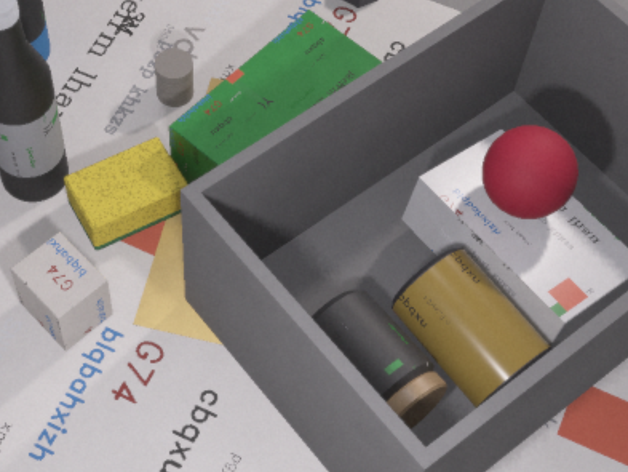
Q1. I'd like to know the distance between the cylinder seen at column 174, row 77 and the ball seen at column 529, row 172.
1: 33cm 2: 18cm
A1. 1

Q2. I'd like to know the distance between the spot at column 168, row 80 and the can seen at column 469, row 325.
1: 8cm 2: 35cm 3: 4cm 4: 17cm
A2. 2

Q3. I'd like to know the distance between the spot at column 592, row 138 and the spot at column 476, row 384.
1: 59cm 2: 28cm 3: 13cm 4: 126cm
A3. 2

